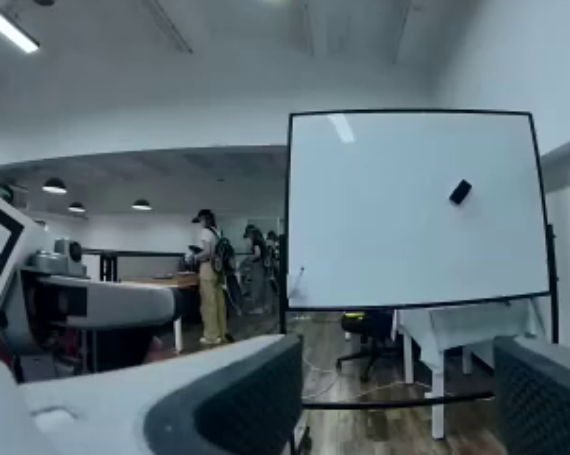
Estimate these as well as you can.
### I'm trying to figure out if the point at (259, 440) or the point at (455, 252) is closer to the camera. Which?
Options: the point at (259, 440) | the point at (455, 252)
the point at (259, 440)

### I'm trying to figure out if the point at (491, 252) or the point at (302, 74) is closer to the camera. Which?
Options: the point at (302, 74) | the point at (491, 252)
the point at (491, 252)

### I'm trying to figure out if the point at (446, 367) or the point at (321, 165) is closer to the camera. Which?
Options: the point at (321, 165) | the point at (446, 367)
the point at (321, 165)

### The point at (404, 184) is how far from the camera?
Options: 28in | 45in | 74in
45in

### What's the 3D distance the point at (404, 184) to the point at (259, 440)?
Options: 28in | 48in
48in

